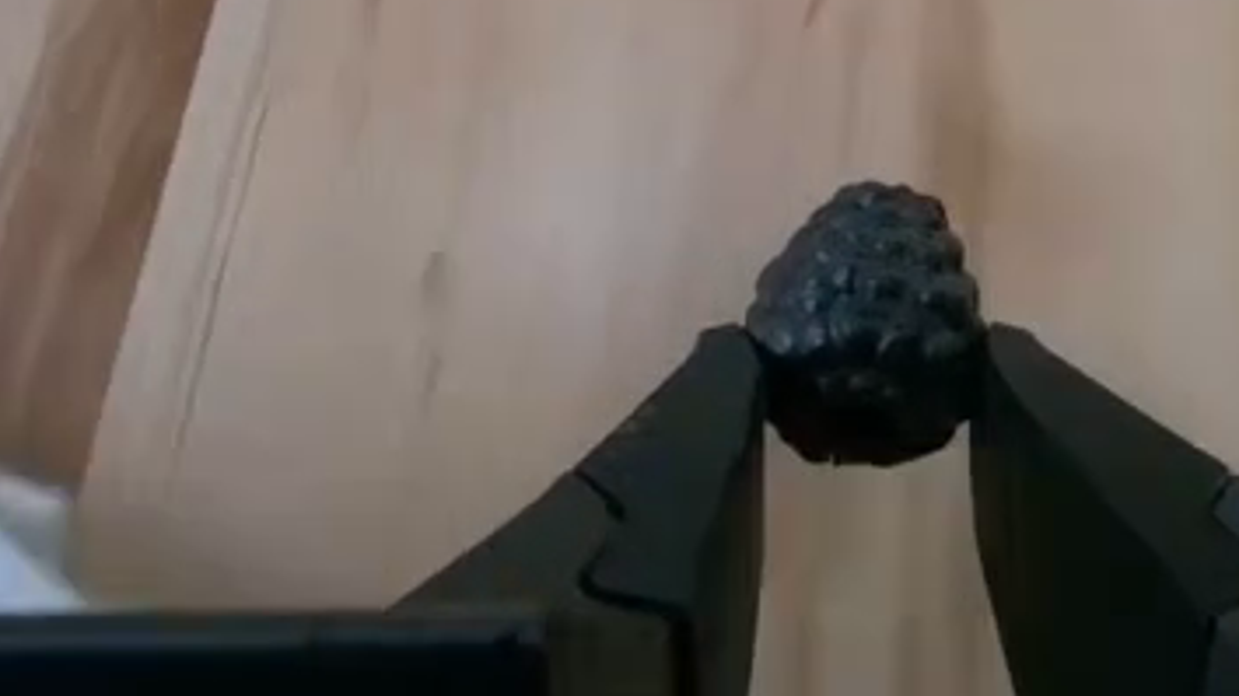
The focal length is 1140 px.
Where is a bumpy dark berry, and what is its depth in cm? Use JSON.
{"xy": [862, 320], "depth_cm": 10.2}
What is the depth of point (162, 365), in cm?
12.1
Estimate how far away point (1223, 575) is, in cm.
6.2
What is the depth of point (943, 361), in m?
0.102
